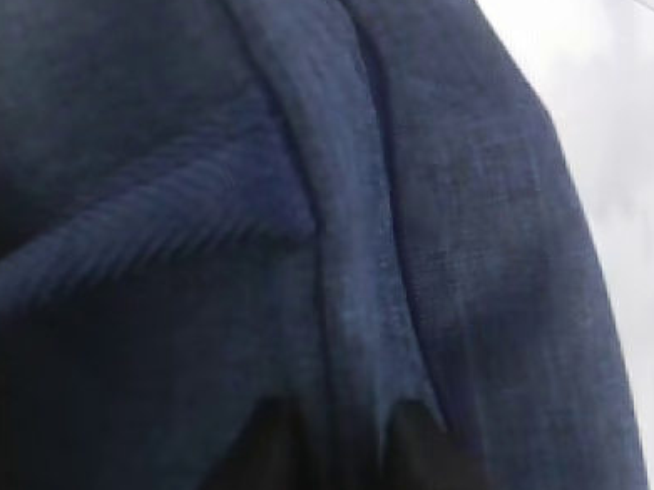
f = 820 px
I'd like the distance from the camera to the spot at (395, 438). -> Around 104 millimeters
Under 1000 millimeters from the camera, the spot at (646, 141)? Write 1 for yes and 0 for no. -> 1
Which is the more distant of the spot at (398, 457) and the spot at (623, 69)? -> The spot at (623, 69)
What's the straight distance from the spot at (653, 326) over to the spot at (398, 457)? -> Around 571 millimeters
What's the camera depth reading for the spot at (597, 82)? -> Around 600 millimeters
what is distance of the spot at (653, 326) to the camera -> Around 619 millimeters
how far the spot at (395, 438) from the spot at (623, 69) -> Around 594 millimeters
